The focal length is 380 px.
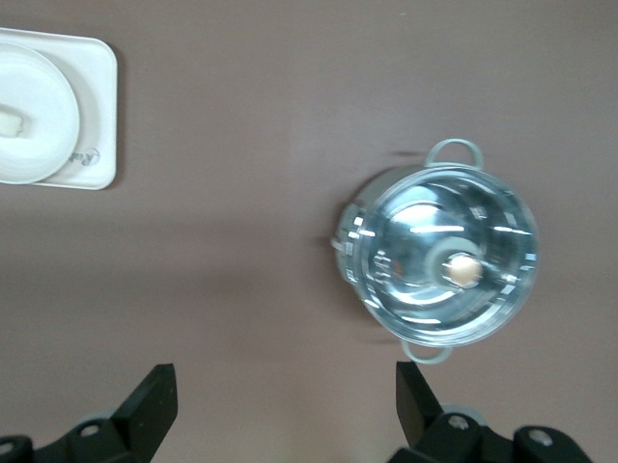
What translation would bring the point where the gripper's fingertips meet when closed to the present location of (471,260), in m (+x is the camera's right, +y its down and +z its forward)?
(0.198, -0.027, 0.270)

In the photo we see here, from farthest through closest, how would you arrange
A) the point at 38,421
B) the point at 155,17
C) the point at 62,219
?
the point at 38,421 > the point at 62,219 > the point at 155,17

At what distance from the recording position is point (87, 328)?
0.616m

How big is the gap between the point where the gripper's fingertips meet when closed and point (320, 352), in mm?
498

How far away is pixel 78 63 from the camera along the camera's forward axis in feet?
1.810

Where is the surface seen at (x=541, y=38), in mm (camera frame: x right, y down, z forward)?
(356, -303, 574)

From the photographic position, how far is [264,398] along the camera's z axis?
648 millimetres

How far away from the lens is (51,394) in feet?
2.073

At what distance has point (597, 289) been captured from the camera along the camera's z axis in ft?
2.103

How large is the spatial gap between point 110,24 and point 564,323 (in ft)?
2.893

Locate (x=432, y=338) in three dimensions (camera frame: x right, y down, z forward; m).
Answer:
(0.164, 0.143, 0.506)

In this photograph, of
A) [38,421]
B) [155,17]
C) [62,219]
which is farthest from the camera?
[38,421]

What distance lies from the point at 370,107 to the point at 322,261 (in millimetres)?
256

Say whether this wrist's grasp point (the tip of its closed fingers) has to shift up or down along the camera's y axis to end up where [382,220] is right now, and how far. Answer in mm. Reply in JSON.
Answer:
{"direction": "up", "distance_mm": 79}

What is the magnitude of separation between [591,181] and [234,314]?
0.632 metres

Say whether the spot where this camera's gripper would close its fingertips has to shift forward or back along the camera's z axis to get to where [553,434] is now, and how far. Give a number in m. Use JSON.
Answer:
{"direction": "back", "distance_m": 0.070}

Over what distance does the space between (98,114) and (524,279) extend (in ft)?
2.173

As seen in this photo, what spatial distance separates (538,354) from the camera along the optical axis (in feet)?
2.150

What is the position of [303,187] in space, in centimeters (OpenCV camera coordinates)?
(-1.2, -7.2, 59.5)

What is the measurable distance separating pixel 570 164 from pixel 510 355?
0.340 metres

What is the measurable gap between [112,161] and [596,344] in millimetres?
874

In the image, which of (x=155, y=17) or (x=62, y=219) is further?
(x=62, y=219)

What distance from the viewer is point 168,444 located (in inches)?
25.78

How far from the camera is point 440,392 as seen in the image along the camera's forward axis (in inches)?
25.94

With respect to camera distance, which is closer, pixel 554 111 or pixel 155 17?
pixel 155 17

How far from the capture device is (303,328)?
2.072 feet

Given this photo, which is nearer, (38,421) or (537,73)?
(537,73)
